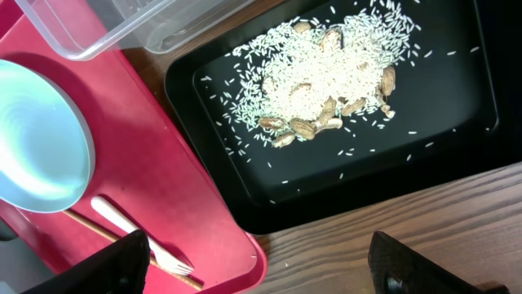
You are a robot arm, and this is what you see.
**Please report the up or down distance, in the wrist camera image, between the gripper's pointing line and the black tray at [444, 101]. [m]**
0.010 meters up

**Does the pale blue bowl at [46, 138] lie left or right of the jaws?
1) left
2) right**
1)

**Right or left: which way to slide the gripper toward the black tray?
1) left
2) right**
2)

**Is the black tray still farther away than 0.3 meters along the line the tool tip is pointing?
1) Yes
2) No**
2)

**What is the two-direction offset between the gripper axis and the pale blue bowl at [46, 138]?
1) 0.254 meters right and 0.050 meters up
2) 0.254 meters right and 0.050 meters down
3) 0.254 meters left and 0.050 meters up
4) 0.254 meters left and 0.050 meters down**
4)

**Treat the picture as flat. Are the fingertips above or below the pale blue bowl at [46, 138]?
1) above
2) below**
2)

